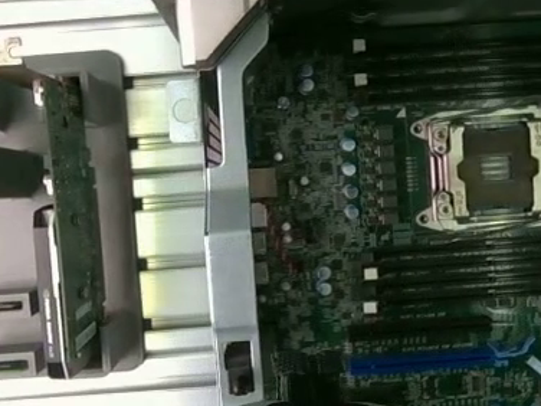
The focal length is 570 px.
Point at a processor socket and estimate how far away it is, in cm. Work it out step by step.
Position in the image: (494, 159)
Opposite edges: (490, 111), (498, 228)
Apparent span = √((498 − 490)² + (228 − 111)²) = 117 px
Actual span ≈ 7.3 cm
Distance from the camera = focal length × actual span ÷ apparent span = 570 × 7.3 ÷ 117 = 35.6 cm
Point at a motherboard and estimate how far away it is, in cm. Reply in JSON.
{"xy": [485, 209], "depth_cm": 35.4}
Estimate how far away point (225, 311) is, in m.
0.204
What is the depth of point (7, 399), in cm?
37.3
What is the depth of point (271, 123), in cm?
35.4
